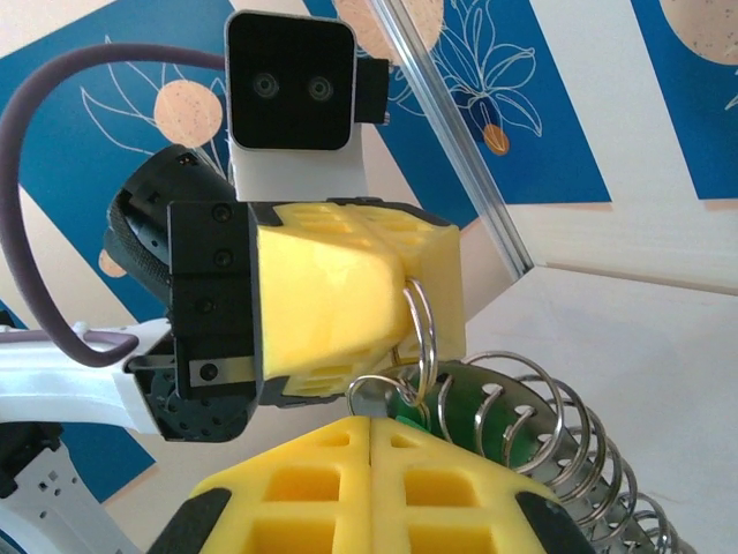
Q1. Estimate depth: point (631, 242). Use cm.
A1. That's 67.4 cm.

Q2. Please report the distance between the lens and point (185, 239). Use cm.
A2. That's 14.6 cm.

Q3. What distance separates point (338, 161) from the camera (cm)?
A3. That's 16.7 cm.

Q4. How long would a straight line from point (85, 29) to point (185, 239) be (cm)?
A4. Around 70.7 cm, point to point.

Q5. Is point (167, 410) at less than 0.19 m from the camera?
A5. No

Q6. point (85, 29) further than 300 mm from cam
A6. Yes

